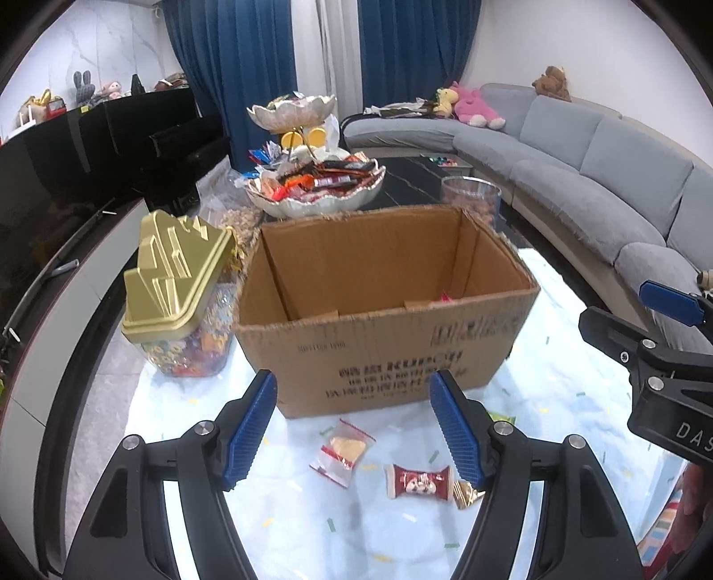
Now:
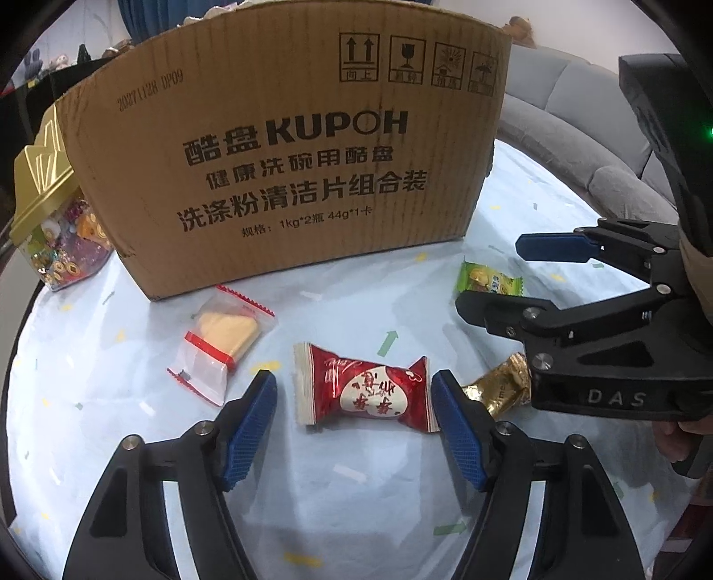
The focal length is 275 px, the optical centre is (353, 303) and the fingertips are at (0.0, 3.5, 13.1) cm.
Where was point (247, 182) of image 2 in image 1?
[371, 382]
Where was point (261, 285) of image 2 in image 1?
[364, 417]
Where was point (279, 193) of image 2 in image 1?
[386, 385]
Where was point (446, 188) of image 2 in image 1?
[479, 372]
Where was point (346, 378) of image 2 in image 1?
[409, 479]
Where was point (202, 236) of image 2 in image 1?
[336, 399]
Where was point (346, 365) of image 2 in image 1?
[409, 474]
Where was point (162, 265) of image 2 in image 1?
[305, 407]
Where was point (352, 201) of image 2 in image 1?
[425, 384]
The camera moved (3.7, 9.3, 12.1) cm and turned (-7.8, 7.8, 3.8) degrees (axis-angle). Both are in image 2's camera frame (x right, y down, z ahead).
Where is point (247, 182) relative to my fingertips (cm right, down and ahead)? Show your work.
Match in image 1: (371, 382)
Lens distortion: too large to triangulate
Depth by eye ≈ 11.4 cm
Right of the camera ≈ -5.0 cm
Down from the camera ≈ -5.7 cm
Offset = (right, down, depth) - fingertips = (-5.0, -5.7, 11.4) - (0.0, 3.5, 13.1) = (-5.0, -9.2, -1.7) cm
Would the fingertips close on that exact spot? no
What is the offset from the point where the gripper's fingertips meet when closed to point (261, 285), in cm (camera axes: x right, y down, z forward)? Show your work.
Match in image 1: (364, 417)
Lens distortion: too large to triangulate
Depth by eye ≈ 16.0 cm
Right of the camera ≈ -5.6 cm
Down from the camera ≈ -1.0 cm
Offset = (right, down, depth) - fingertips = (-5.6, -1.0, 16.0) - (0.0, 3.5, 13.1) = (-5.6, -4.5, 2.9) cm
Would the fingertips close on that exact spot? no
